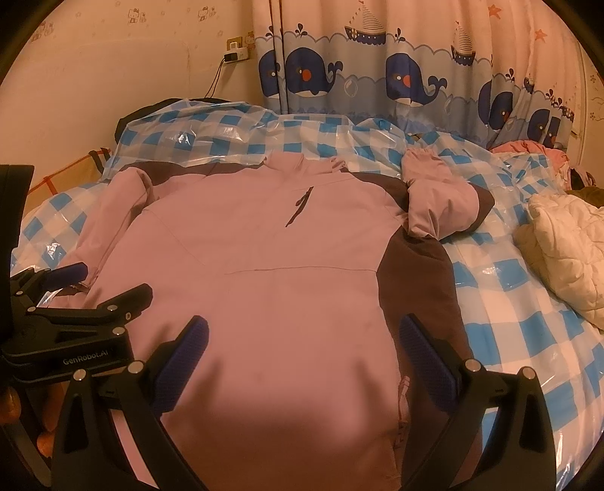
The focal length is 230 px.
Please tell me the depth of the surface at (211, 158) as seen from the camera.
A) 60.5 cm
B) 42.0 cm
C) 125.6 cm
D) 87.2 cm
A)
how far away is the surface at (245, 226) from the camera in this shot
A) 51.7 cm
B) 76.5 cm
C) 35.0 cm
C)
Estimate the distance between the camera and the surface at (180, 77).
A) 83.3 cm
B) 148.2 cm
A)
